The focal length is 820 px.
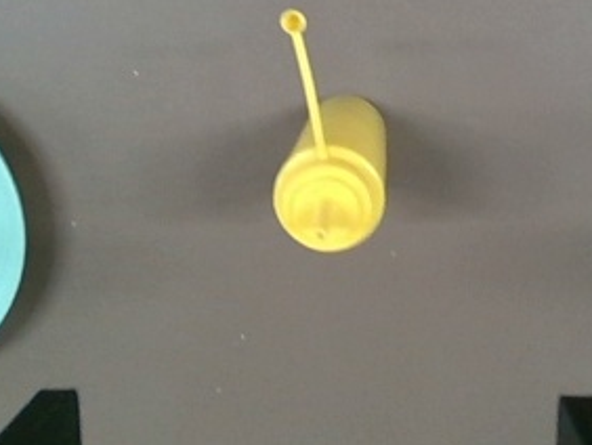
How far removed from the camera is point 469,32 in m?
0.454

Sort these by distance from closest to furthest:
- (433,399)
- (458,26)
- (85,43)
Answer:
(458,26) < (85,43) < (433,399)

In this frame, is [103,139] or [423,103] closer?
[423,103]

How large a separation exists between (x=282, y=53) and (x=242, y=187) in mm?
86

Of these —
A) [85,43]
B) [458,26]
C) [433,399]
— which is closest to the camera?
[458,26]

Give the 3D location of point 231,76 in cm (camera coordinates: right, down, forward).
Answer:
(-3.7, -8.7, 47.9)

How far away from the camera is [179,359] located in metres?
0.540

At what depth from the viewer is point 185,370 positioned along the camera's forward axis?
0.541 metres

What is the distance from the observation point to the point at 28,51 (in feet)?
1.603

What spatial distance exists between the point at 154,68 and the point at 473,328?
0.823 ft

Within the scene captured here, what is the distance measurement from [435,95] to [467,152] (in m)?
0.039

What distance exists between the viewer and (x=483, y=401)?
20.65 inches

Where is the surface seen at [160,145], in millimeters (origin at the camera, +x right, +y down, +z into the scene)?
(-80, -47, 497)

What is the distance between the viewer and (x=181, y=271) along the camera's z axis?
1.708 ft

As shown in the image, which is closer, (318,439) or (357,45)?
(357,45)

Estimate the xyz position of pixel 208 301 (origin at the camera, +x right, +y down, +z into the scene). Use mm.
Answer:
(-53, 47, 525)

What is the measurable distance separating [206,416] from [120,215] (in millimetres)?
143

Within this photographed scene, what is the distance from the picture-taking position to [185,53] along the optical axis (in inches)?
18.81

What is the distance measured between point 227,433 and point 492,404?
0.171 meters

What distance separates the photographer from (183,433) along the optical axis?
0.556 m

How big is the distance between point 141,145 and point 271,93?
8.6 centimetres

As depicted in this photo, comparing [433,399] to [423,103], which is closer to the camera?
[423,103]

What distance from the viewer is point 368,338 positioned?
20.48 inches
